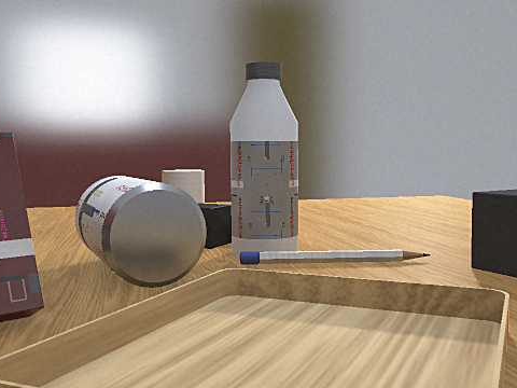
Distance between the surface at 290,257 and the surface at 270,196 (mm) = 53
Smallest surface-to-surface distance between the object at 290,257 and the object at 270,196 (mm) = 19
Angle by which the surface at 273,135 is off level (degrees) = 90
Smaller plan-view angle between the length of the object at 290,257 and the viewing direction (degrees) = 90
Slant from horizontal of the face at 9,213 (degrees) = 67
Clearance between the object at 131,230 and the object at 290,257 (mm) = 44
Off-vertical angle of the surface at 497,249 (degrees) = 0
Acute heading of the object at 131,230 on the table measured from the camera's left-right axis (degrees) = 65
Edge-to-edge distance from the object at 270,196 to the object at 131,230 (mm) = 52
